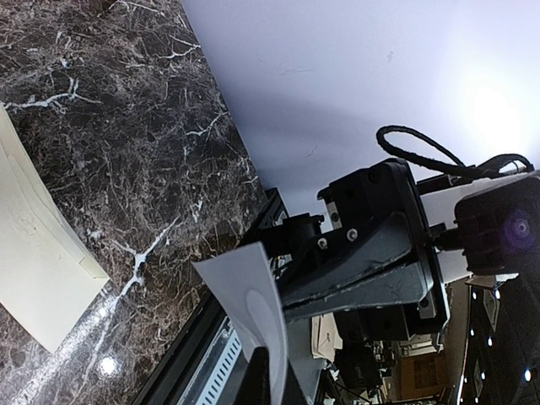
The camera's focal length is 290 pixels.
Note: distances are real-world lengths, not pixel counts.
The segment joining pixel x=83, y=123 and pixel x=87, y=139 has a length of 0.8 inches.
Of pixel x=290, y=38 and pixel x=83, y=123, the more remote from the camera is pixel x=290, y=38.
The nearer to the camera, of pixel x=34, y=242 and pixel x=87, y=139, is pixel x=34, y=242.
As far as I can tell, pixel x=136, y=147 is 14.4 inches from the camera.
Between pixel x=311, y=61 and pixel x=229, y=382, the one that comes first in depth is pixel x=229, y=382.
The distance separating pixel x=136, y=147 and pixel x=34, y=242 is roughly 7.7 inches.
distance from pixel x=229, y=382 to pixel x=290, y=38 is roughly 28.0 inches
